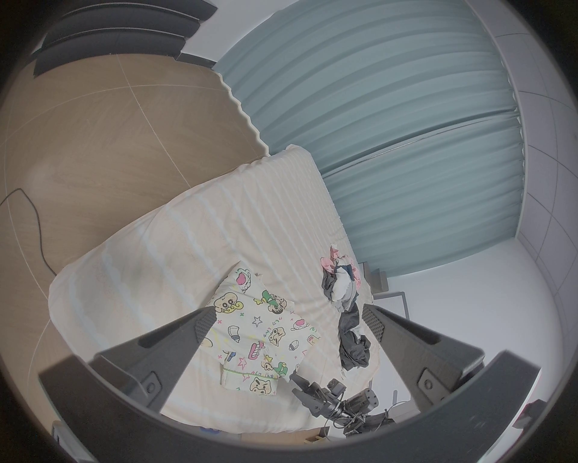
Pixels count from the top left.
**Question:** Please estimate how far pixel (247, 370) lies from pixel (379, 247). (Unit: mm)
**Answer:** Around 1972 mm

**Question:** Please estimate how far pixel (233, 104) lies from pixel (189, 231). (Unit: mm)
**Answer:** Around 1634 mm

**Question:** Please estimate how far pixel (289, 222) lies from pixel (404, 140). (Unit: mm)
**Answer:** Around 1343 mm

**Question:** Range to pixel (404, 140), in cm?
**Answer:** Around 105.9 cm

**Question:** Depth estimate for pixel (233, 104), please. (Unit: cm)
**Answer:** Around 124.5 cm

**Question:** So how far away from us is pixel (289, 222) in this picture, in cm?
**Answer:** Around 61.5 cm

